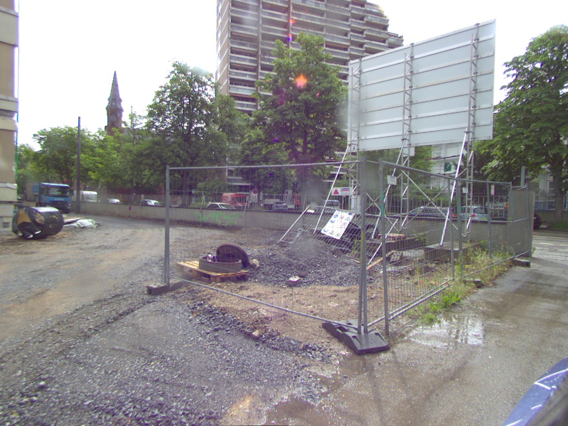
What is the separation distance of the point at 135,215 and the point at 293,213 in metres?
16.3

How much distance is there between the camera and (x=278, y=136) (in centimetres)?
1947

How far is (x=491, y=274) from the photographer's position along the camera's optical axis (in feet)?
22.5

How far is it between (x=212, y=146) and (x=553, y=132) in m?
23.4

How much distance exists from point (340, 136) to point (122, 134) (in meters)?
26.4

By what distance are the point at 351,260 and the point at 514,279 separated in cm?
330

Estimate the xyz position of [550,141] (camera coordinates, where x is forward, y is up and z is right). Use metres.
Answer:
(24.61, 4.57, 17.71)

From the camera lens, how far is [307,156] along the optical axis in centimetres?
2015

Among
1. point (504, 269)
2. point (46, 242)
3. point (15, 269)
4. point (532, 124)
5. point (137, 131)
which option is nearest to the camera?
point (15, 269)

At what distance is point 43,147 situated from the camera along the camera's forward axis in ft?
157

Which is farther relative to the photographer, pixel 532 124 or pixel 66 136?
pixel 66 136

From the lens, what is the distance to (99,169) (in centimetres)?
3511

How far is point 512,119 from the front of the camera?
27.1m

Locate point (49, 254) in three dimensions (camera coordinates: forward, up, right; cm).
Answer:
(914, -107, -630)

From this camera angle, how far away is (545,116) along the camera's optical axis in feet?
82.2

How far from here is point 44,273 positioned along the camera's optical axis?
6895mm

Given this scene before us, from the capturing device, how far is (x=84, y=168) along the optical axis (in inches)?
1587

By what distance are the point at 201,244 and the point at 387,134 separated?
767 cm

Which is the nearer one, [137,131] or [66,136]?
[137,131]

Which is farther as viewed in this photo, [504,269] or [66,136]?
[66,136]

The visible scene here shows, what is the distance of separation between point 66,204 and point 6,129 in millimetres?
19281

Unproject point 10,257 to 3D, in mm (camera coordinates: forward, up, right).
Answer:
(8409, -1076, -6833)

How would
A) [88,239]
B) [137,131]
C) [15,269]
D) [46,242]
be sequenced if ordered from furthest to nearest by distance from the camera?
[137,131]
[88,239]
[46,242]
[15,269]
